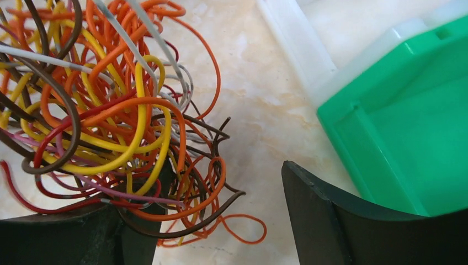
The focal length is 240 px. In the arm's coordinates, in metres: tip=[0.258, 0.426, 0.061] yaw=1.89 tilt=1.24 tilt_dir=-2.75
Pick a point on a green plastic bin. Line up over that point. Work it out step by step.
Green plastic bin: at (392, 118)
Going straight down, the gripper lands at: (239, 180)
Gap right in the image ~ 0.119 m
Gap up in the image ~ 0.042 m
Image right, in the arm's axes = (cos(yaw), sin(yaw)) = (cos(1.89), sin(1.89)) = (-0.314, 0.949)
Image up, in the arm's axes = (-sin(yaw), cos(yaw)) = (-0.949, -0.314)
Move = gap right * image right + gap up * image up = 0.119 * (-0.314, 0.949) + 0.042 * (-0.949, -0.314) = (-0.077, 0.100) m
New position = tip + move = (0.258, 0.426) + (-0.077, 0.100) = (0.181, 0.526) m
Length of the move = sqrt((-0.077)**2 + 0.100**2) = 0.126 m
Lined up to begin with (within 0.02 m)? 0.126 >= 0.02, so no
